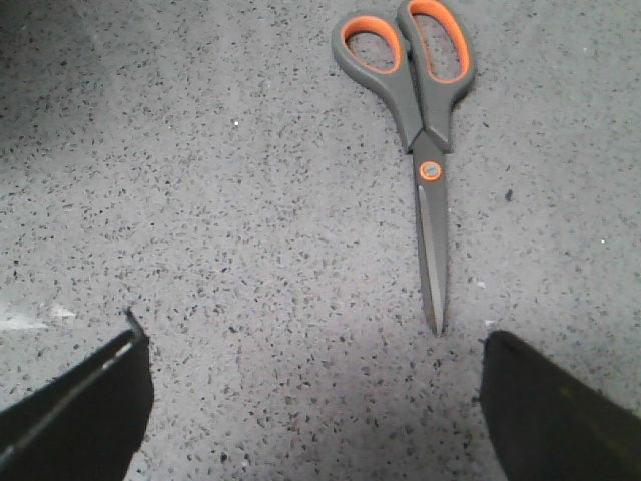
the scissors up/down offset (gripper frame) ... Up: 0.04 m.
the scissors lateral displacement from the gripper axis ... Right: 0.05 m.
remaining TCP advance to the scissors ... 0.17 m.
